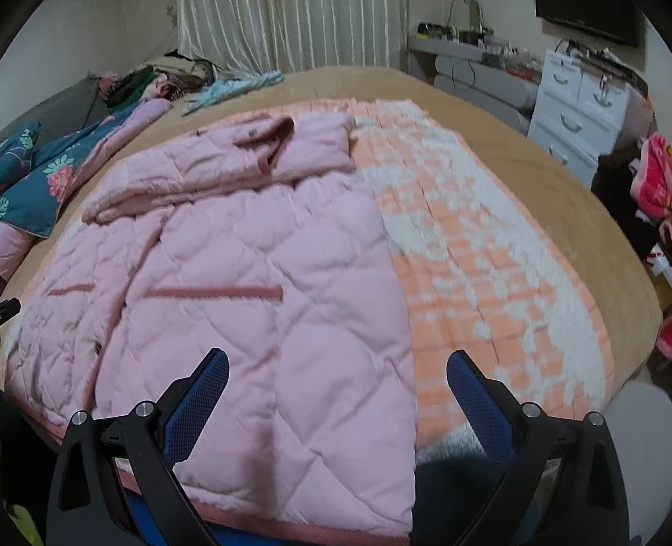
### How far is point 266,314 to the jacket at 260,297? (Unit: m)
0.018 meters

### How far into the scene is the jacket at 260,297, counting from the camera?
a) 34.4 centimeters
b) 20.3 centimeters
b)

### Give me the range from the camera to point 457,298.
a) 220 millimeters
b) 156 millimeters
a)

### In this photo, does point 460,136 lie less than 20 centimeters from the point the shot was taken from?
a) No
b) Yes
a)

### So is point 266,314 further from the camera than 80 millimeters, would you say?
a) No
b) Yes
b)

